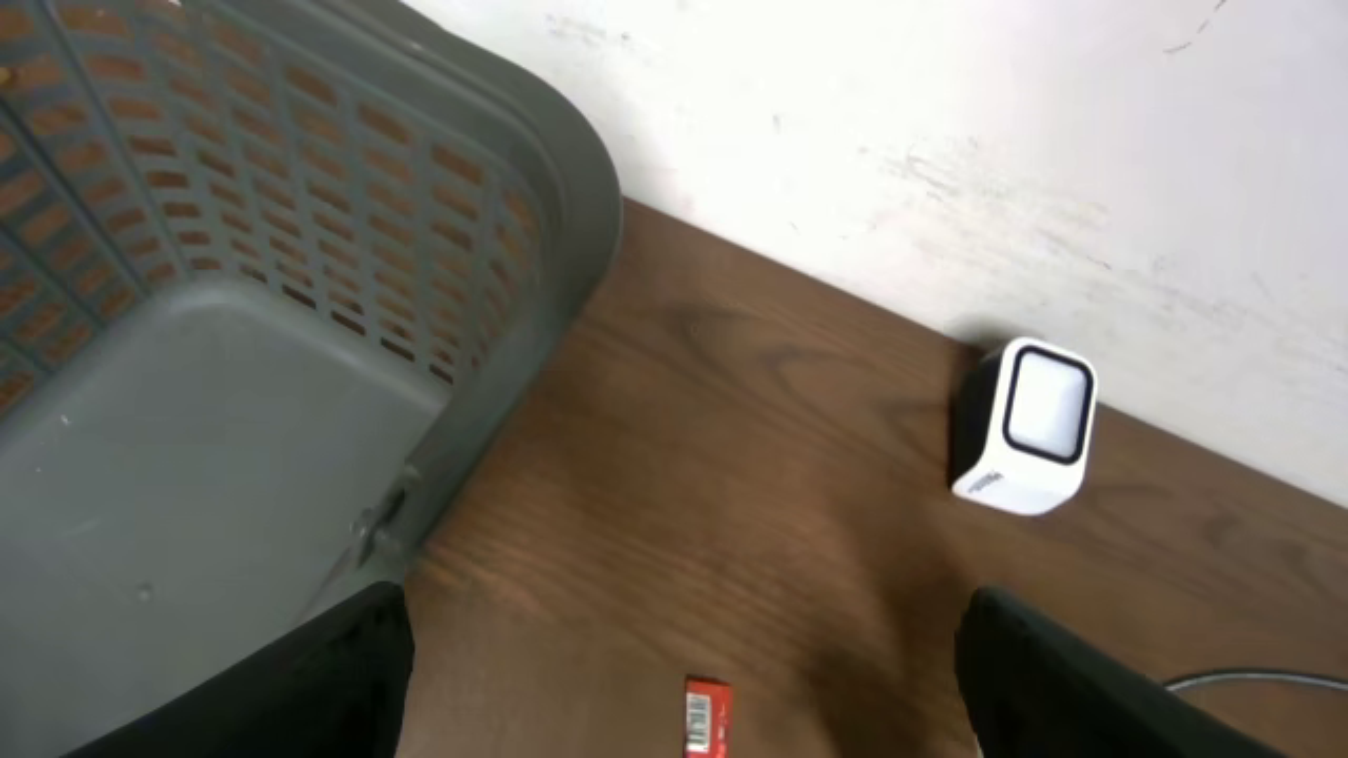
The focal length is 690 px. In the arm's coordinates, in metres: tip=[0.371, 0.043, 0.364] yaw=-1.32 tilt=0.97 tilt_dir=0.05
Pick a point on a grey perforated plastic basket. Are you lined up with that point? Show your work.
Grey perforated plastic basket: at (310, 209)
Where the gripper would land if lowered straight down: (499, 709)
Gap right in the picture: about -0.144 m
Gap up in the picture: about 0.247 m
Picture right, in the arm's axes = (cos(yaw), sin(yaw)) = (cos(-1.32), sin(-1.32)) = (0.248, -0.969)
Picture up, in the arm's axes = (-sin(yaw), cos(yaw)) = (0.969, 0.248)
Move = gap right * picture right + gap up * picture up = -0.144 * (0.248, -0.969) + 0.247 * (0.969, 0.248) = (0.204, 0.201) m
New position = tip + move = (0.371, 0.043) + (0.204, 0.201) = (0.575, 0.244) m
Distance to move = sqrt(0.204^2 + 0.201^2) = 0.286 m
Lined up (within 0.02 m)? 0.286 >= 0.02, so no
